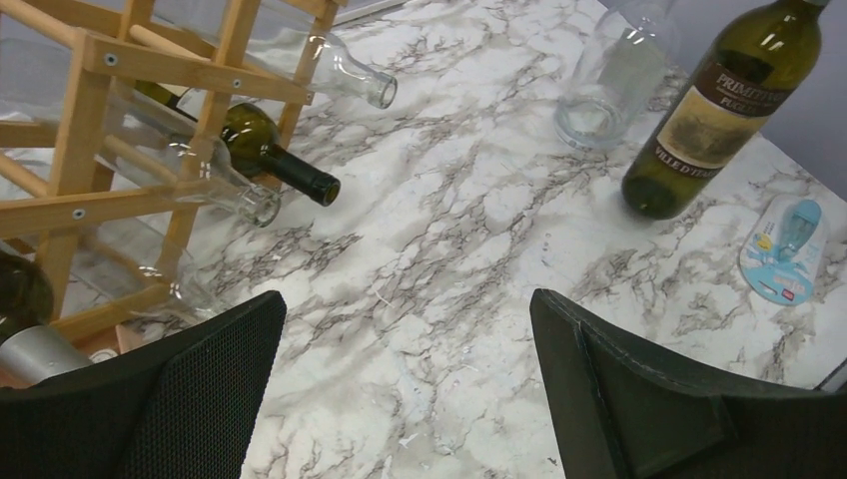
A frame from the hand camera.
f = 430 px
[request] In normalised coordinates running from -1 at the right edge to +1 at the left edge, is the bottle located at column 760, row 59's horizontal coordinate positive or negative?
(A) negative
(B) positive
[reply] (A)
[request] Measuring sideways from the bottle located at column 760, row 59, which edge of the frame, left or right, could a ruler reach only in the longest distance?
(A) left
(B) right
[reply] (A)
